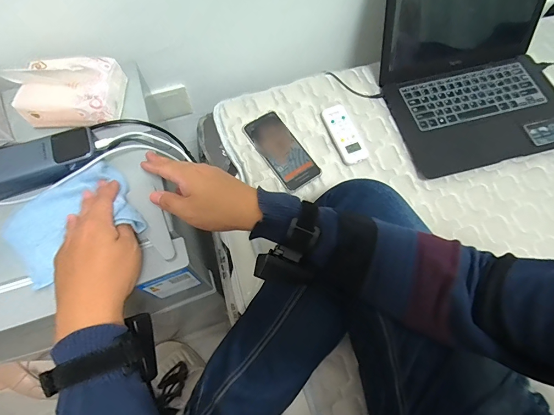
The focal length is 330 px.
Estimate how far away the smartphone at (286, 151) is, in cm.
62.8
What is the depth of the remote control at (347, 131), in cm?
64.4
